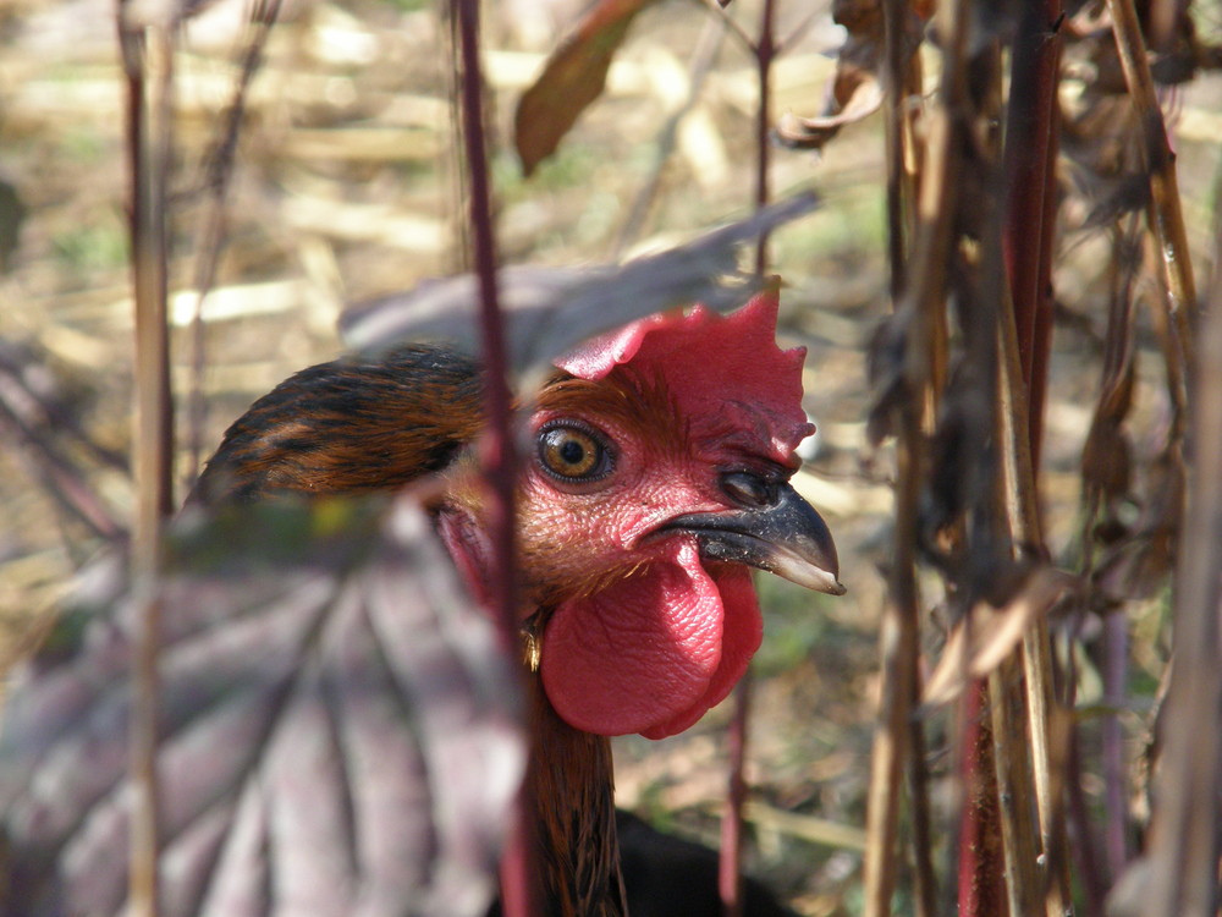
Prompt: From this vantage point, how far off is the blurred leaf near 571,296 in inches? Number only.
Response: 11.6

